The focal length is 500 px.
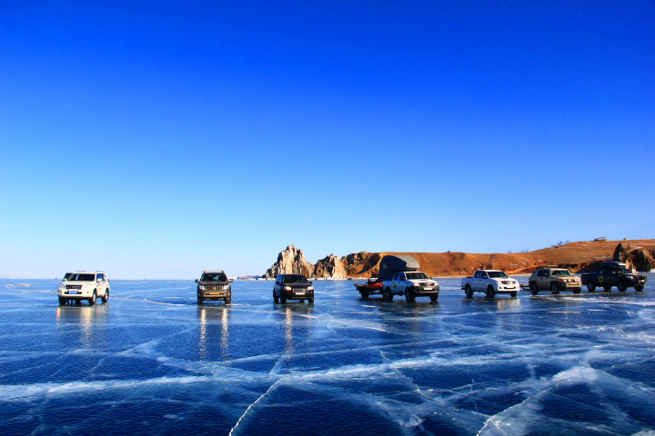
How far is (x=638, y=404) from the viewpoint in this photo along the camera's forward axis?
752 cm

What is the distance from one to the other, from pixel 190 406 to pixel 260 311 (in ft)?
58.9

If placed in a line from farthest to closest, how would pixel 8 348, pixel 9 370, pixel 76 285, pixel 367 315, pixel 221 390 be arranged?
pixel 76 285, pixel 367 315, pixel 8 348, pixel 9 370, pixel 221 390

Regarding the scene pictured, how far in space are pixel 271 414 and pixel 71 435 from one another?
2529 mm

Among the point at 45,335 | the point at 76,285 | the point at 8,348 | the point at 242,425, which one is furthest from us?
the point at 76,285

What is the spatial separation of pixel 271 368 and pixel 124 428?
4181 millimetres

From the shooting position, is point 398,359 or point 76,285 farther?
point 76,285

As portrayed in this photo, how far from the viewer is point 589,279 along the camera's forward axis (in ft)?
144

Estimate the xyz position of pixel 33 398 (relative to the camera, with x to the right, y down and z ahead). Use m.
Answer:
(-4.68, 2.87, 8.01)

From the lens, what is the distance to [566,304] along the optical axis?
28.0 metres

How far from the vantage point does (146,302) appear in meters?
33.5

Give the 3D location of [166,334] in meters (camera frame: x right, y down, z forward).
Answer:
(-5.06, 3.66, 15.77)

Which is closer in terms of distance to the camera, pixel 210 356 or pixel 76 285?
pixel 210 356

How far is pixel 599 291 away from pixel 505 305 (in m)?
21.6

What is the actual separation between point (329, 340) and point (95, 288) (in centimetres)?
2150

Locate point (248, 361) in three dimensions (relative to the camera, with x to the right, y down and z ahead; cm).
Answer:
(-175, 318, 1118)

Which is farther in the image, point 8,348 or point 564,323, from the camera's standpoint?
point 564,323

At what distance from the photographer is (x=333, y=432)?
6.30 metres

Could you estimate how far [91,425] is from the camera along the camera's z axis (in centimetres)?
662

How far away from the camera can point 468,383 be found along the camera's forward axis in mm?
8984

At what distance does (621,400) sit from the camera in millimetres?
7812

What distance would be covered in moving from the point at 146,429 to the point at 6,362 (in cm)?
657

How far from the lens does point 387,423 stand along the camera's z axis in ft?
21.9
